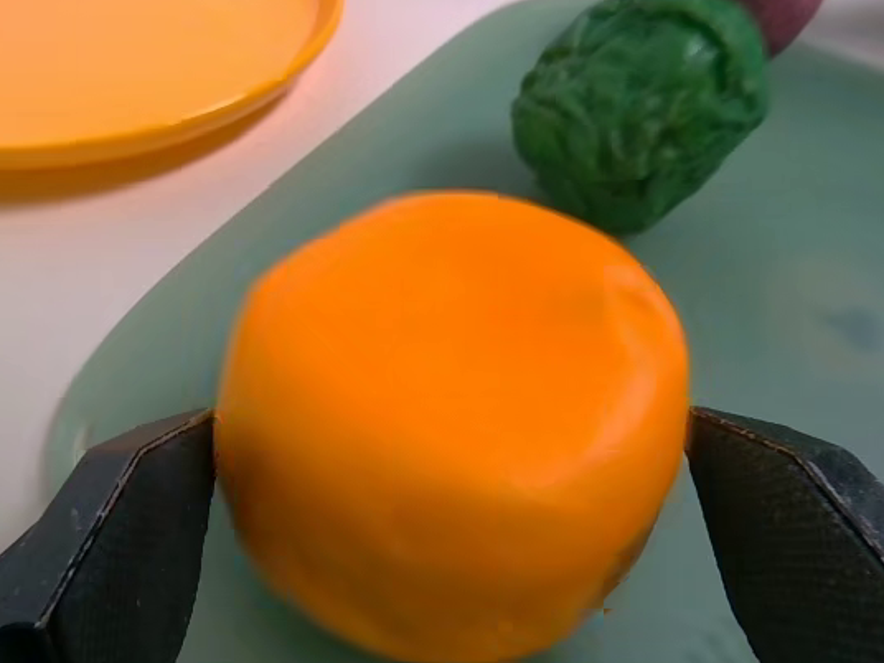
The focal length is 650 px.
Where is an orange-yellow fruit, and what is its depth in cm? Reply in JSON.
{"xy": [452, 408], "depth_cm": 7.4}
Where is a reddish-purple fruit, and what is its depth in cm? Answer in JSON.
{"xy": [782, 4], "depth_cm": 20.2}
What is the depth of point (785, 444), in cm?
7.6
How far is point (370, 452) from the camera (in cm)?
7.3
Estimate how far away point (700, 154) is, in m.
0.155
